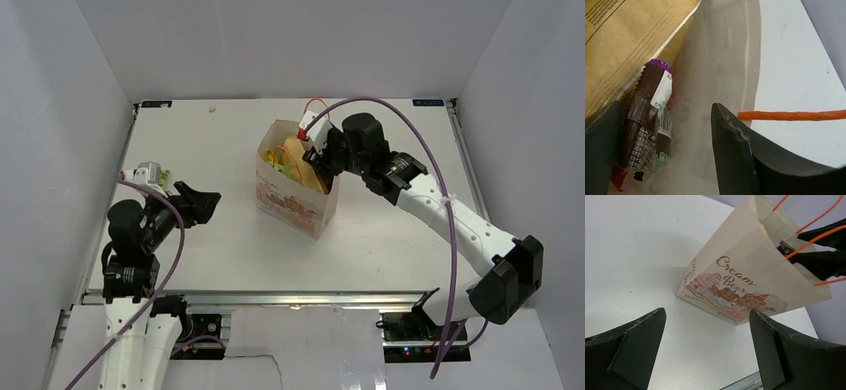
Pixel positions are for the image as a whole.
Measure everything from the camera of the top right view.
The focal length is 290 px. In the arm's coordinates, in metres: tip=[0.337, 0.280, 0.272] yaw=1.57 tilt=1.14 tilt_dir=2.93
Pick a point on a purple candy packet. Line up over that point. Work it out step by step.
Purple candy packet: at (648, 117)
Going straight down, the gripper lands at: (661, 109)
Offset right in the picture: about -0.008 m
Offset up in the picture: about -0.005 m
Picture right, in the arm's axes = (cos(yaw), sin(yaw)) = (cos(1.57), sin(1.57)) = (0.001, 1.000)
Picture up, in the arm's axes = (-sin(yaw), cos(yaw)) = (-1.000, 0.001)
Move = offset right * picture right + offset up * picture up = -0.008 * (0.001, 1.000) + (-0.005) * (-1.000, 0.001) = (0.005, -0.008) m
Target = tip + move = (0.337, 0.280) + (0.005, -0.008) = (0.342, 0.272) m
Length of the move = sqrt(0.005^2 + (-0.008)^2) = 0.009 m
Lined up before the move (within 0.02 m)? 0.009 < 0.02, so yes
